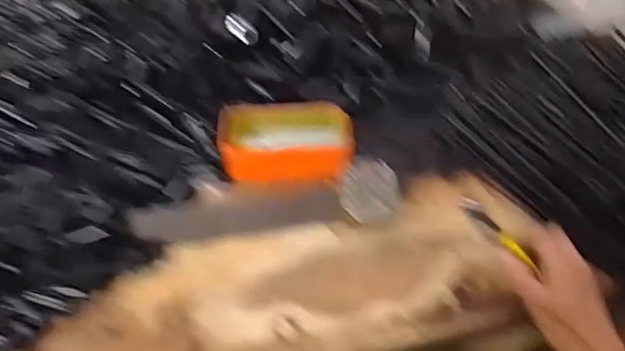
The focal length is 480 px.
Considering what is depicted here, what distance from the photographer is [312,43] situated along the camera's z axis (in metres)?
0.668

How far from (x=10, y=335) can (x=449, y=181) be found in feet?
1.504

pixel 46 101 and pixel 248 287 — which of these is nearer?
pixel 248 287

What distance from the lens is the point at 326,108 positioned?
1.963 feet

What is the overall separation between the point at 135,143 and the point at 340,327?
0.308 m

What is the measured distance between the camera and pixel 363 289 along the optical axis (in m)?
0.480

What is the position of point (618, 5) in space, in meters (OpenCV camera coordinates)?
(0.456, -0.254, 0.678)

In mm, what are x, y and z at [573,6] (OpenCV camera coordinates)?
(421, -272, 739)

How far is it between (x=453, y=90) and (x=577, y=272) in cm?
30.8

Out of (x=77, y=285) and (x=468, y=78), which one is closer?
(x=77, y=285)

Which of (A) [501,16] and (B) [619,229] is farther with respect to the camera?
(A) [501,16]

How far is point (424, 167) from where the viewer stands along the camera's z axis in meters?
0.577

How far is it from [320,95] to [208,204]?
0.206 meters

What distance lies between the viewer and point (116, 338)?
0.450m

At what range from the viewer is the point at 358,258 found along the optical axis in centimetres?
50.0

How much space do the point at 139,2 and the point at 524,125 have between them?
530 millimetres

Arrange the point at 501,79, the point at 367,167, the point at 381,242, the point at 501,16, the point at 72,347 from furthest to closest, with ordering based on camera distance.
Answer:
1. the point at 501,16
2. the point at 501,79
3. the point at 367,167
4. the point at 381,242
5. the point at 72,347

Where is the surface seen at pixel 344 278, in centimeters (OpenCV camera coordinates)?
(3.4, 10.6, 48.8)

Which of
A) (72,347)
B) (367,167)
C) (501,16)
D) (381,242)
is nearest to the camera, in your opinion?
(72,347)

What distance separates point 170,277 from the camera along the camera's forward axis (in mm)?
492

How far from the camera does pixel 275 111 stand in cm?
59.2

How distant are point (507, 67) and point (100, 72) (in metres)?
0.520

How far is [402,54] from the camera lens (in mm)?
657
